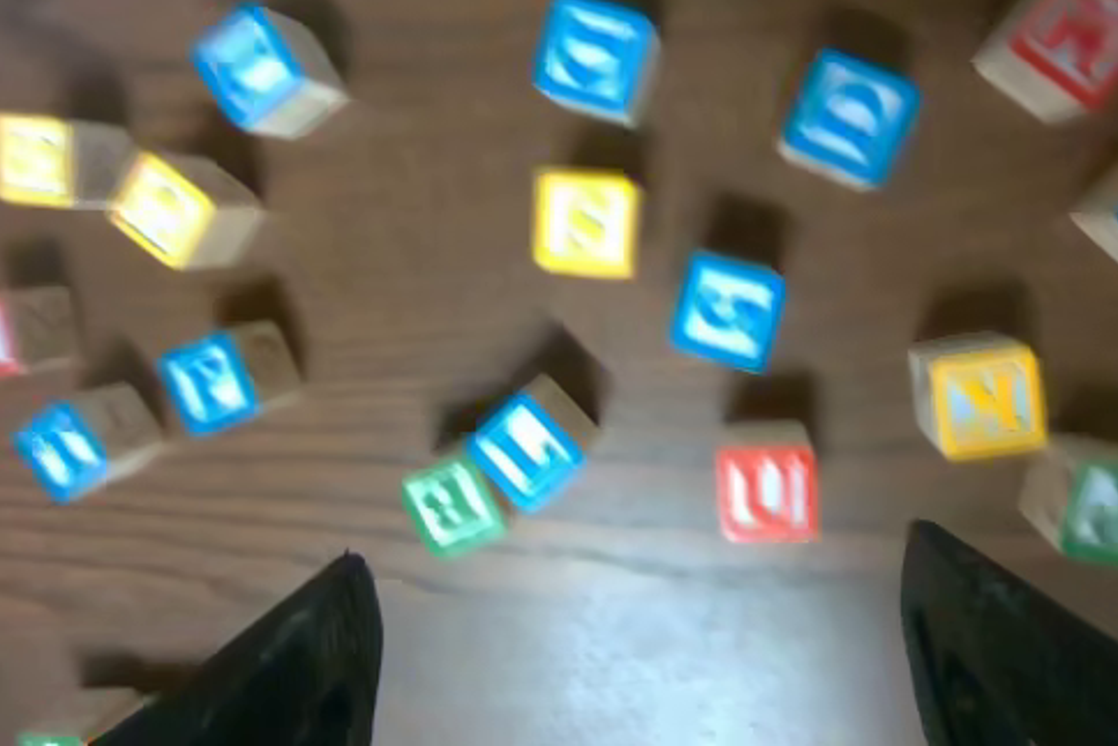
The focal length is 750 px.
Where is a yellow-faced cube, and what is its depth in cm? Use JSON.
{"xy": [585, 239], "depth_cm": 23.7}
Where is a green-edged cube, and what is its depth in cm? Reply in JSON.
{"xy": [451, 504], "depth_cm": 25.6}
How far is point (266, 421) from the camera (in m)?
0.296
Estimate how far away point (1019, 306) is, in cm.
24.8
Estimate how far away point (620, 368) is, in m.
0.272
